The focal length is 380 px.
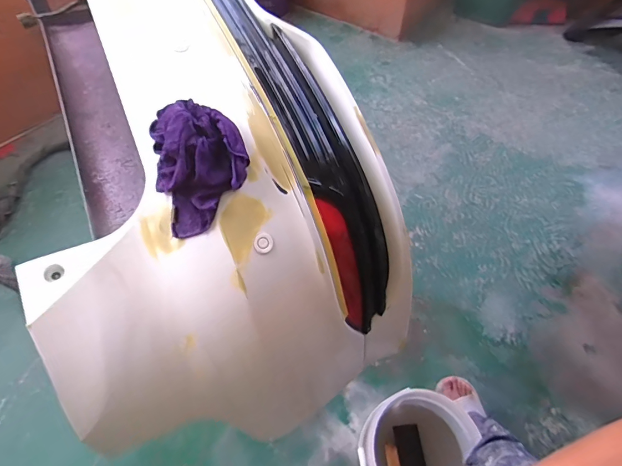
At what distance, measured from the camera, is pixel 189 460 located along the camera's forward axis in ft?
3.99

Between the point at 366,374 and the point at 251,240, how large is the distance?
3.165 ft

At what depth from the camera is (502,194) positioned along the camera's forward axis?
1759 millimetres

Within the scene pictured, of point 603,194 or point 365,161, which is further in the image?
point 603,194

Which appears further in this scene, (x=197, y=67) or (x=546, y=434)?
(x=546, y=434)

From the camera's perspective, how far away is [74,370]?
0.55 metres

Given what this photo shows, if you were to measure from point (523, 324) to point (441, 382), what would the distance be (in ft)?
1.50

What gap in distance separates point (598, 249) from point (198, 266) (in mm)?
1688

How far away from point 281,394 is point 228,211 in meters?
0.34

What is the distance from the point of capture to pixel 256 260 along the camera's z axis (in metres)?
0.58

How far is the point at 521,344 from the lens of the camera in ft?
4.62

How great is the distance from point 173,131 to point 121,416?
16.93 inches

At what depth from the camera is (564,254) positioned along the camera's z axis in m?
1.58

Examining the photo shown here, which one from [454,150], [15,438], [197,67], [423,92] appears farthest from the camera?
[423,92]

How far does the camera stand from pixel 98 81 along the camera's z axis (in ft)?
3.06

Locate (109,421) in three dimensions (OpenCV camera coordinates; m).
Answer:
(-0.297, 0.275, 0.575)

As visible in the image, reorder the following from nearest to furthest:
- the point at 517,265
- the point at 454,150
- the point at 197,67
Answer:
the point at 197,67
the point at 517,265
the point at 454,150

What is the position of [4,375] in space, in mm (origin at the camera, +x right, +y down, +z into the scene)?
(-1054, 487, 1338)

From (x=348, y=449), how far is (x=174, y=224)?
103.2 centimetres

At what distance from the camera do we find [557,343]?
55.38 inches

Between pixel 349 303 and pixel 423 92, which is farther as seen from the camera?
pixel 423 92

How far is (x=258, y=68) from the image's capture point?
2.222 feet

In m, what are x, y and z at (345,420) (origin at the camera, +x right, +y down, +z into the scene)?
(0.114, 0.624, 1.302)
